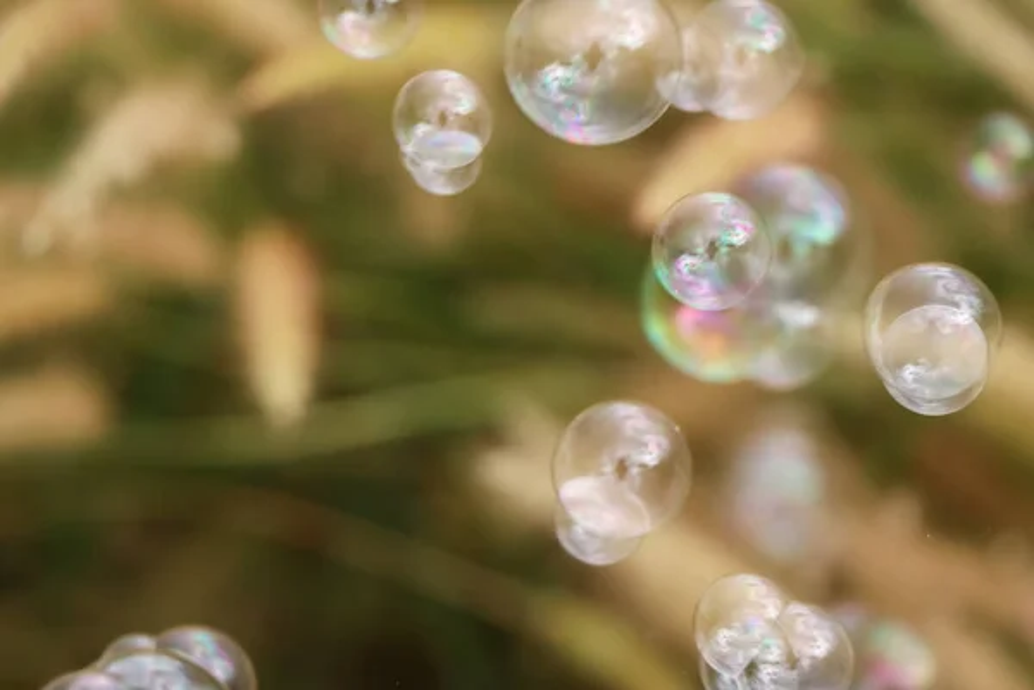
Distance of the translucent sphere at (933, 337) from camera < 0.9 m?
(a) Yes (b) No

a

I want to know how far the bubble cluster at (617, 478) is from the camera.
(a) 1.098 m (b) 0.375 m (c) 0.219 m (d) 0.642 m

b

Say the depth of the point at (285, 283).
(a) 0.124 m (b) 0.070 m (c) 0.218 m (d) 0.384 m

d

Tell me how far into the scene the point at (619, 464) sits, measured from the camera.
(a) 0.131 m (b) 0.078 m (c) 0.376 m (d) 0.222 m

c

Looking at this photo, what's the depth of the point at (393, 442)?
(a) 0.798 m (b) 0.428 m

b

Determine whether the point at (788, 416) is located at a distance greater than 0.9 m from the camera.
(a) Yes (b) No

b

